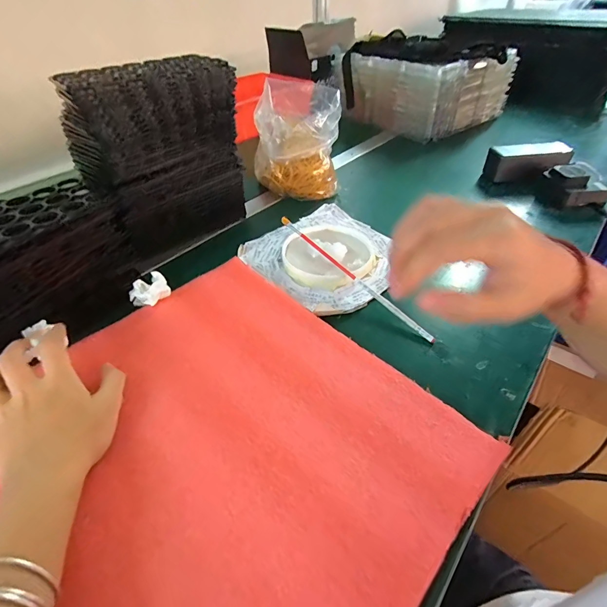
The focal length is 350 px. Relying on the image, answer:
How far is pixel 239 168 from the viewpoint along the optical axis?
0.526 m

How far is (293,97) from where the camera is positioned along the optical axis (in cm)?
57.8

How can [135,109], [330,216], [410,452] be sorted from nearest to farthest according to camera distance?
1. [410,452]
2. [135,109]
3. [330,216]

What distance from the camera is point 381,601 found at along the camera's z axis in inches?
8.28

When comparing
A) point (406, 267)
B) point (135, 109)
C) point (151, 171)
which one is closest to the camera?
point (406, 267)

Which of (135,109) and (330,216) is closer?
(135,109)

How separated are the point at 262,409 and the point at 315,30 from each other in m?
0.967

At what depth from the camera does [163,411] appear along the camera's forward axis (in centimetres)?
30.5

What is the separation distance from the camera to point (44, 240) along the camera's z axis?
0.339 metres

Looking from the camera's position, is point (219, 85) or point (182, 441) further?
point (219, 85)

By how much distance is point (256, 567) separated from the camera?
0.228 metres

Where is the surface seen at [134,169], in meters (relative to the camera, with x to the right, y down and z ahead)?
(-0.204, -0.162, 0.422)

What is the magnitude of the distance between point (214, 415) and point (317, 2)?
48.95 inches

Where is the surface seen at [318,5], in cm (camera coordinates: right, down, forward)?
(4.6, -89.1, 104.4)

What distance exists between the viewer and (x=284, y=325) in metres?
0.377

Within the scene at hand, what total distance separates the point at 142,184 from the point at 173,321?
0.616ft

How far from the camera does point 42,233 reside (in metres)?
0.335

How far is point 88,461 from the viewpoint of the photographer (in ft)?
0.860

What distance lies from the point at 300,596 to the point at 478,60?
949mm

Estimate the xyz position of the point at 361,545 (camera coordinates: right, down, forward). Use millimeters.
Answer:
(38, 161, 233)

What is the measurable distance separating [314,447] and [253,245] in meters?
0.306

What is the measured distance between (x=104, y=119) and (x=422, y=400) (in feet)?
1.422

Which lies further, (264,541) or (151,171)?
(151,171)
